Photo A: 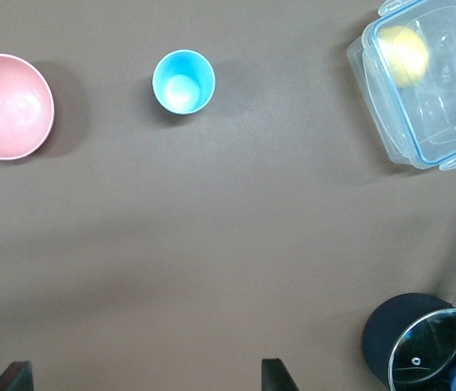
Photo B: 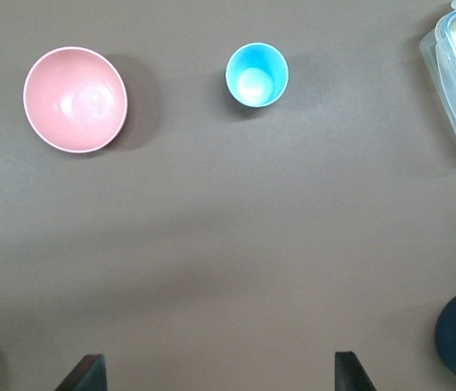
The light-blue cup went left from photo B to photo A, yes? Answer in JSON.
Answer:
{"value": "yes"}
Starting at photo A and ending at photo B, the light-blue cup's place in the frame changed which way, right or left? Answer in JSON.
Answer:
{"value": "right"}
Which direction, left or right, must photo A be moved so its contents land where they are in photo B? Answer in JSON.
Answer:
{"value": "right"}
